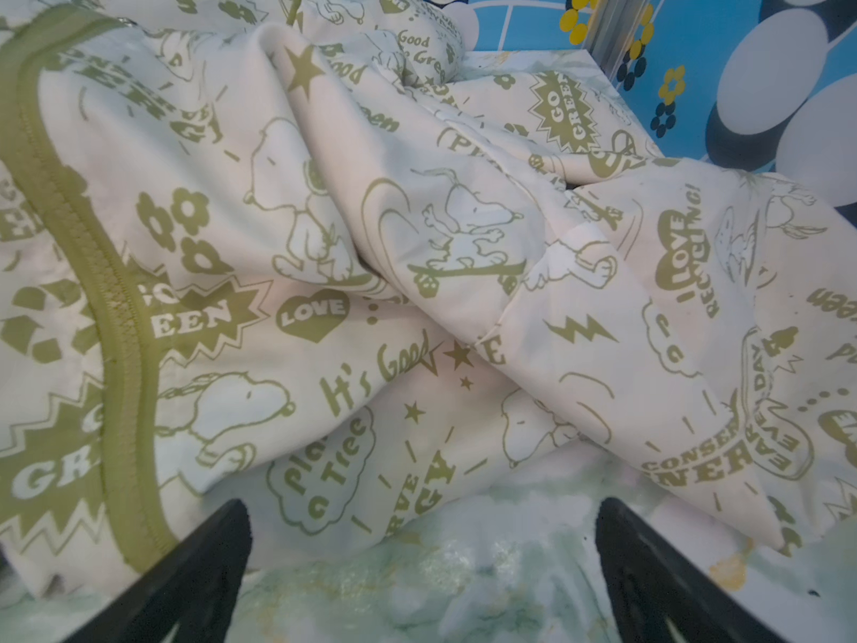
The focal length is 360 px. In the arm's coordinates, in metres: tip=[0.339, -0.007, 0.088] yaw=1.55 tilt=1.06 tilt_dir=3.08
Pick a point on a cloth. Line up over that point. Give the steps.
Cloth: pixel (259, 258)
Spot straight below the gripper: (406, 536)
Gap right in the image ~ -0.049 m
Gap up in the image ~ 0.064 m
Image right, in the arm's axes = (cos(yaw), sin(yaw)) = (cos(1.55), sin(1.55)) = (0.021, 1.000)
Image up, in the arm's axes = (-sin(yaw), cos(yaw)) = (-1.000, 0.021)
Move = gap right * image right + gap up * image up = -0.049 * (0.021, 1.000) + 0.064 * (-1.000, 0.021) = (-0.065, -0.048) m
New position = tip + move = (0.339, -0.007) + (-0.065, -0.048) = (0.274, -0.055) m
Length of the move = sqrt((-0.065)**2 + (-0.048)**2) = 0.081 m
Lined up before moving (within 0.02 m)? 0.081 >= 0.02, so no
